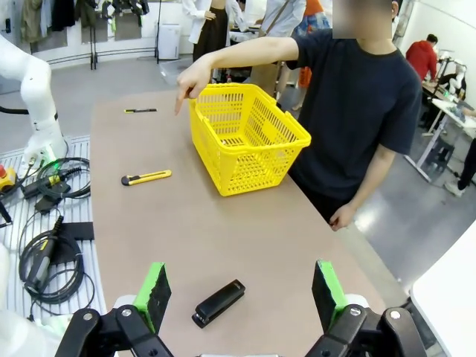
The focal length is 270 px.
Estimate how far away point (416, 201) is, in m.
2.419
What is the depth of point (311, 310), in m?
0.532
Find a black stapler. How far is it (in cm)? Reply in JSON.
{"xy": [217, 302], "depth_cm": 48.2}
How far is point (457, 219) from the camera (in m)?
2.319
